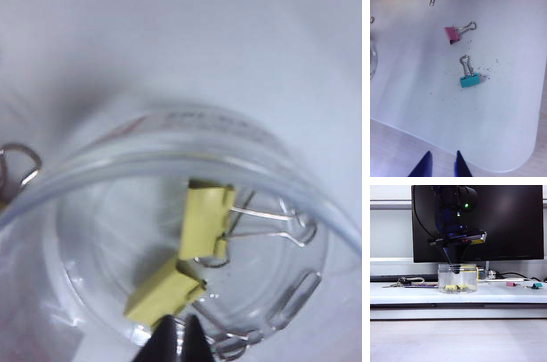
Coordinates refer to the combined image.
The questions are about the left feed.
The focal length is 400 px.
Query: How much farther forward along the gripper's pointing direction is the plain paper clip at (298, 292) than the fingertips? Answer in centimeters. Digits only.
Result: 4.3
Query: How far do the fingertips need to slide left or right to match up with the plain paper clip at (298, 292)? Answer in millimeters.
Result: 37 to the right
